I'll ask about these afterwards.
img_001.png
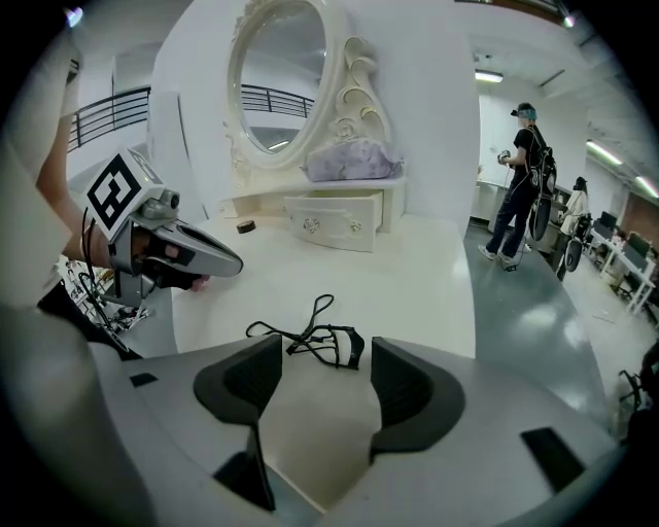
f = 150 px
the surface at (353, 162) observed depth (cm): 22.0
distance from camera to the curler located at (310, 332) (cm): 12.3
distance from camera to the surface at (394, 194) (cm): 23.2
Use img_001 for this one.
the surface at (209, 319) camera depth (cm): 14.9
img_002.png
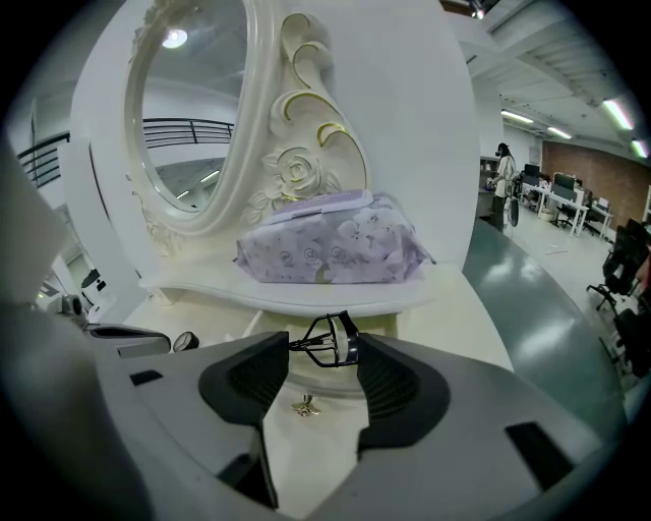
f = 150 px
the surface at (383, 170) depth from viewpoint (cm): 19.4
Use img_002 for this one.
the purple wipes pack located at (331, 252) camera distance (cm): 11.6
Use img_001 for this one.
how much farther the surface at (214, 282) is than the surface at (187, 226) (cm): 4.9
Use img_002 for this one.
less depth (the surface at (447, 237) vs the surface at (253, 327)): surface at (253, 327)
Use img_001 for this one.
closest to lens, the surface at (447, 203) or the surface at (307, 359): surface at (307, 359)
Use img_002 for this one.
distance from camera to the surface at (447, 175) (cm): 17.7
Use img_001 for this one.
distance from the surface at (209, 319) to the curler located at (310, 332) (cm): 12.6
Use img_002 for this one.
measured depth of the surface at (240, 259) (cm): 15.1
